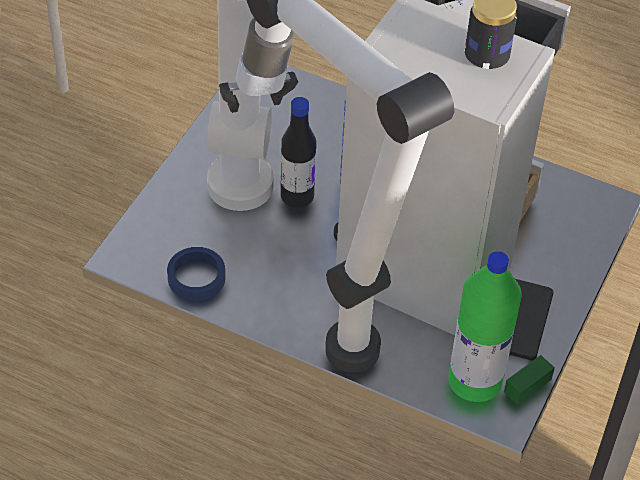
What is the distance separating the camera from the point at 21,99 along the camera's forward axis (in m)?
4.146

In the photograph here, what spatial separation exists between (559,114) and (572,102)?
0.202 ft

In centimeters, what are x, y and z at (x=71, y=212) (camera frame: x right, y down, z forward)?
(-63.0, -7.0, 390.1)

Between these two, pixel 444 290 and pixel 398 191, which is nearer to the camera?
pixel 398 191

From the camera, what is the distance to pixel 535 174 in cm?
266.4

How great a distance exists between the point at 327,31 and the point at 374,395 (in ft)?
2.187

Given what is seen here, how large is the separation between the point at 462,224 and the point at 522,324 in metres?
0.297

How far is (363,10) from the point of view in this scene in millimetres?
4412

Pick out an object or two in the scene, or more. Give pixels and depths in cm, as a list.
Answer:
- phone [530, 319]: 255.8 cm
- bottle [484, 330]: 231.2 cm

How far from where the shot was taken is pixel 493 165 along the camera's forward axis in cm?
221.2

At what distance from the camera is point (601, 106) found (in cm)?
419.7

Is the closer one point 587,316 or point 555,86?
point 587,316

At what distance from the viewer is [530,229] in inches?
106.00

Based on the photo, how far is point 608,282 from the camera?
150.02 inches

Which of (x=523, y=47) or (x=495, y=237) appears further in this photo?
(x=495, y=237)

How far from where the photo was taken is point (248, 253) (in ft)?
8.659

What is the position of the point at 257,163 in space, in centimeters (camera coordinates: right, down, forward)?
(-10.8, -13.2, 266.4)

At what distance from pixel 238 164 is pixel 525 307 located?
54.4 cm
